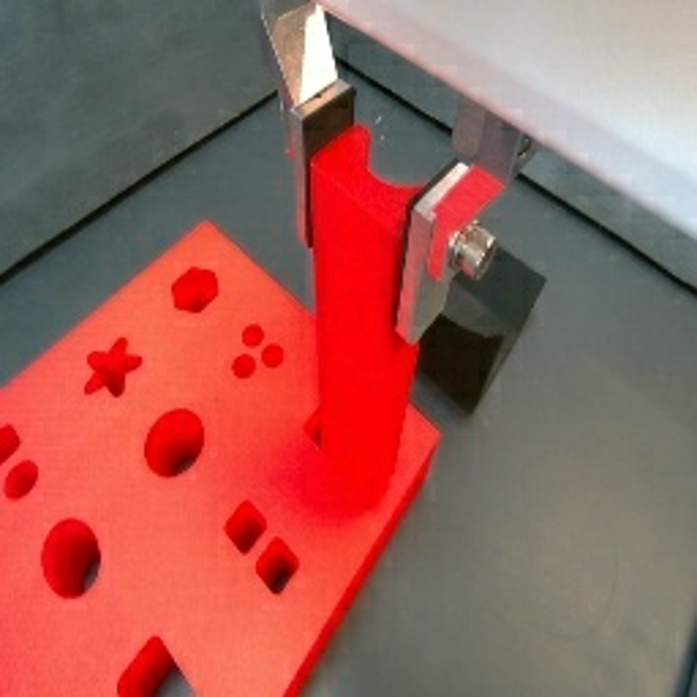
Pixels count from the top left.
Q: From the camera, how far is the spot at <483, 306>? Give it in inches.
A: About 14.6 inches from the camera.
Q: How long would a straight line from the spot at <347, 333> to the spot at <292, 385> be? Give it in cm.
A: Just about 13.1 centimeters.
